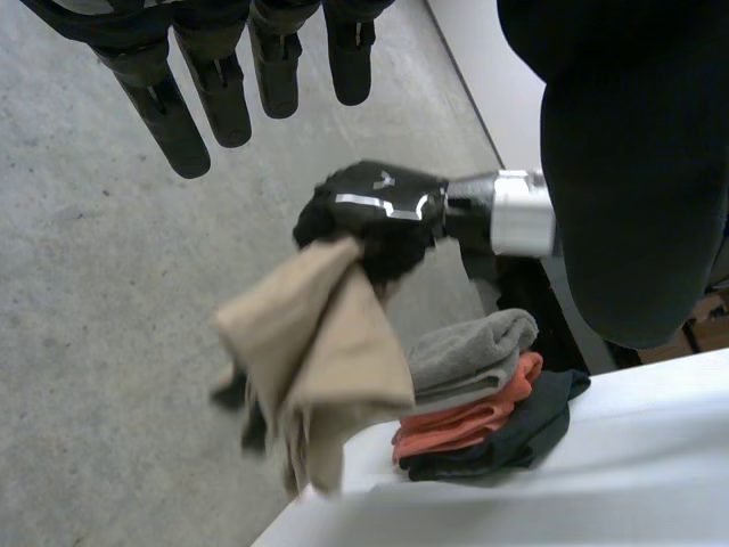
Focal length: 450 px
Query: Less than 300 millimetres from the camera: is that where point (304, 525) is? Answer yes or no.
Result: No.
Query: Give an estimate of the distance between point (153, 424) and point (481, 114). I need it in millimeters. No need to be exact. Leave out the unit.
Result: 2402
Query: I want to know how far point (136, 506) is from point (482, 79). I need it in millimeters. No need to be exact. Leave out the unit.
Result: 2544
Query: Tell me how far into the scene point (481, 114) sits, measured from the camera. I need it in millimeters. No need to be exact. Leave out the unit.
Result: 2525
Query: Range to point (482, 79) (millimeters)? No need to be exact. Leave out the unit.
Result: 2478
